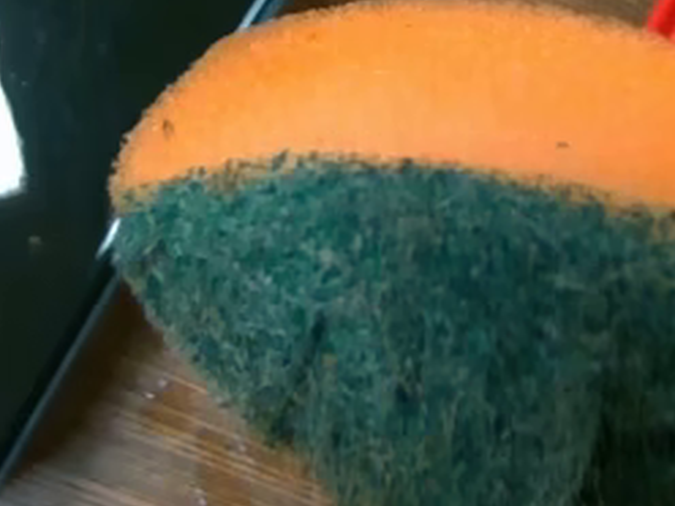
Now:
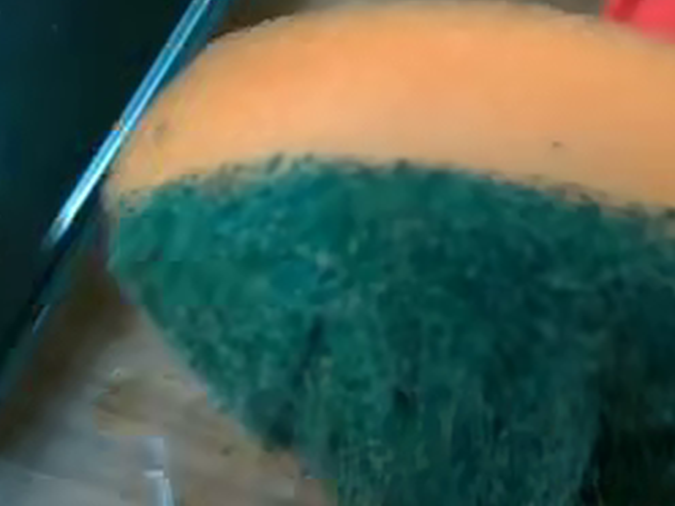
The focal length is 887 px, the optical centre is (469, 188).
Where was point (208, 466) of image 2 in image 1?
[248, 476]
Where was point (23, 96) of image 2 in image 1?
[75, 109]
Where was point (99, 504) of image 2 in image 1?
out of view
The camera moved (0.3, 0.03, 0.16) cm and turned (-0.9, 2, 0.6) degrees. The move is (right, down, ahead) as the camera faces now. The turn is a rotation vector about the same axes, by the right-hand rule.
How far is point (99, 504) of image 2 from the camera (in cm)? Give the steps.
In image 1: out of view, so can't triangulate
Depth by eye ≈ 24.9 cm
